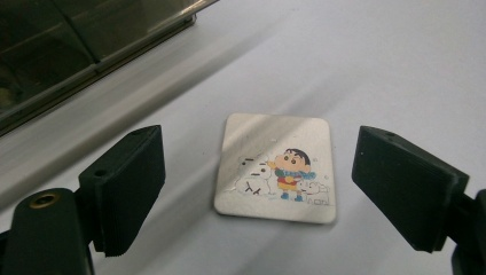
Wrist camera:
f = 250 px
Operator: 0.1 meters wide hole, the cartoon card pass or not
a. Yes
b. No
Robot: a.
